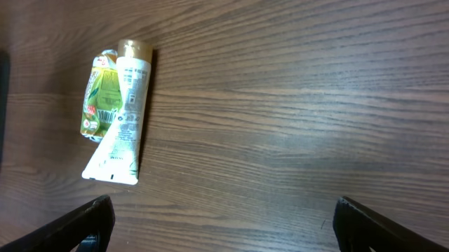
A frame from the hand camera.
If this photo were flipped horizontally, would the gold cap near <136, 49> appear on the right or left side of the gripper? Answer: Right
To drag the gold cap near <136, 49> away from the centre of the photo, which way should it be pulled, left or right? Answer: Left
